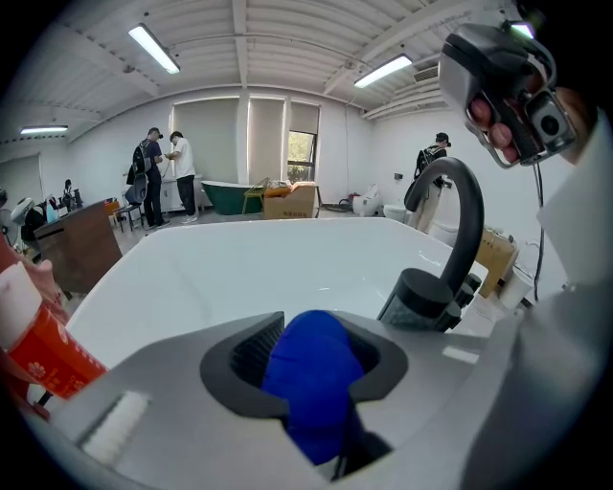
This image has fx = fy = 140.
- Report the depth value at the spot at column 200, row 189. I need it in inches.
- around 103.2 inches
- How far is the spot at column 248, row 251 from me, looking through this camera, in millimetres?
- around 720 millimetres
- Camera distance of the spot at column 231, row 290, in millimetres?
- around 717 millimetres
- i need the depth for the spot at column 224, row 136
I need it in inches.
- around 101.0 inches
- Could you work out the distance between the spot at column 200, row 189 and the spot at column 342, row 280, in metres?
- around 3.330 metres
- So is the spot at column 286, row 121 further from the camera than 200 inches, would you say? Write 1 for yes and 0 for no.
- 0
